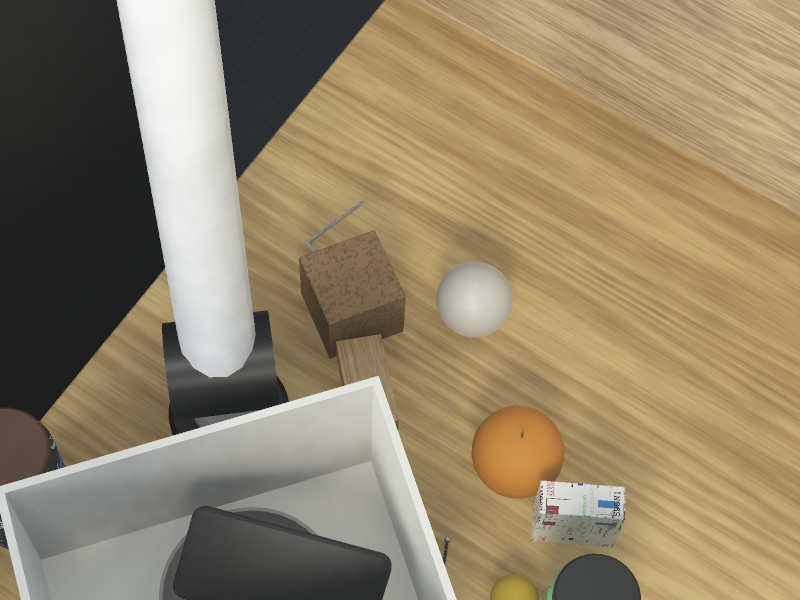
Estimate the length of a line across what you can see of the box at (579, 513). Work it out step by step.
Physical span ≈ 7.6 cm
Opposite edges: (532, 510), (624, 517)
Span in the image = √((624 − 532)² + (517 − 510)²) = 92 px
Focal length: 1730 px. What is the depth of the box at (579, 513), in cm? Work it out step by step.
Depth = focal length × physical span / span in the image = 1730 × 7.6 / 92 = 142.9 cm
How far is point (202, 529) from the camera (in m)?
1.347
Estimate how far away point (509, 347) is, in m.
1.535
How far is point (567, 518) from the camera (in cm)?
139.8
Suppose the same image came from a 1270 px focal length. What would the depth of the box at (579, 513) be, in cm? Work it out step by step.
Depth = focal length × physical span / span in the image = 1270 × 7.6 / 92 = 104.9 cm
